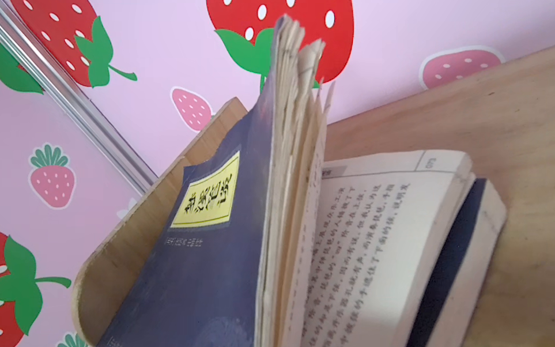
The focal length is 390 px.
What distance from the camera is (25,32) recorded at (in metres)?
0.606

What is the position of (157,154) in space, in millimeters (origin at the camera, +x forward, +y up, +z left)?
(671, 31, 210)

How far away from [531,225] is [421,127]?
0.309ft

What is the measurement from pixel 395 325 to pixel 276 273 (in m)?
0.034

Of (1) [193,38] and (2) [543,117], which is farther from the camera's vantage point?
(1) [193,38]

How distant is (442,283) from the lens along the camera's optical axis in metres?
0.112

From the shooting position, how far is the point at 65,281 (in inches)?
23.55

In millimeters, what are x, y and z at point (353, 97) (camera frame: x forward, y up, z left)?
(431, 77, -82)

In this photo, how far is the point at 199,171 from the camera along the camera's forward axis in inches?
9.17

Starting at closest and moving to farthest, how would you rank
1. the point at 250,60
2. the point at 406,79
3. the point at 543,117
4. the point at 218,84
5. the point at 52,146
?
the point at 543,117
the point at 406,79
the point at 250,60
the point at 218,84
the point at 52,146

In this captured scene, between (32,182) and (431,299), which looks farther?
(32,182)

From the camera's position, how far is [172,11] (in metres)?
0.471

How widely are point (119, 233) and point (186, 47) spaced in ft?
1.021

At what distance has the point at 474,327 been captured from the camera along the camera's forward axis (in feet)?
0.378

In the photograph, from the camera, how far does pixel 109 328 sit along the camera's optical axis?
0.228 metres

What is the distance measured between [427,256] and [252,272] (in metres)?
0.054

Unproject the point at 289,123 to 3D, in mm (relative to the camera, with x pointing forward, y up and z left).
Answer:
(117, 14, -3)

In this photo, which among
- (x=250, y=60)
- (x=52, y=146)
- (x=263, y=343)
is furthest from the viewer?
(x=52, y=146)

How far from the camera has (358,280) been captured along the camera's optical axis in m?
0.115

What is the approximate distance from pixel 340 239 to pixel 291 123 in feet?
0.130

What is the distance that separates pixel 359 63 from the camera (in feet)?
1.323

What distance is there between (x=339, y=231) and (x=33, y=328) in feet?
1.985

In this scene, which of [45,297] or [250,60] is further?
[45,297]
